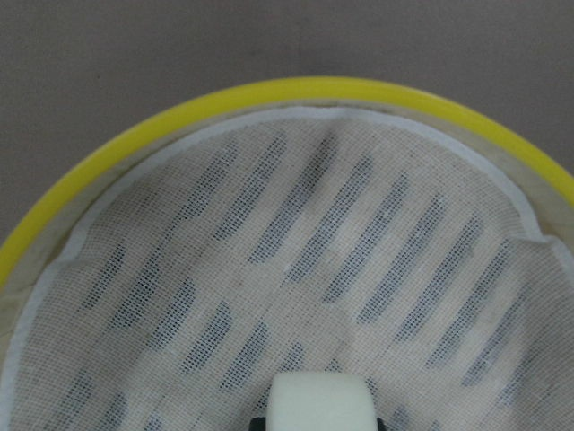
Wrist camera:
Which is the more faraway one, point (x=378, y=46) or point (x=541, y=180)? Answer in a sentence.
Out of point (x=378, y=46) and point (x=541, y=180), the one further from the camera is point (x=378, y=46).
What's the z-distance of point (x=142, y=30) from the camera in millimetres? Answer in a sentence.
From the viewpoint of this photo, point (x=142, y=30) is 173 millimetres away.
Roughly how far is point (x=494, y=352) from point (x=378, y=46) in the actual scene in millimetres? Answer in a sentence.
From point (x=494, y=352) to point (x=378, y=46) it is 133 millimetres.
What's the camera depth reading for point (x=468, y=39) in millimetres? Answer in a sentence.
Point (x=468, y=39) is at a depth of 179 millimetres.
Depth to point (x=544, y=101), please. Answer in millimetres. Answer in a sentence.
The estimated depth of point (x=544, y=101) from the camera is 181 millimetres.
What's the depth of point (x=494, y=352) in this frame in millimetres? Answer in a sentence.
From the lens, point (x=494, y=352) is about 161 millimetres away.
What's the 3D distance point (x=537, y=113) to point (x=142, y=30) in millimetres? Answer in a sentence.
Point (x=142, y=30) lies at a distance from point (x=537, y=113) of about 173 millimetres.
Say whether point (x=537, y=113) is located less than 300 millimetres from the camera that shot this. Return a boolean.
true
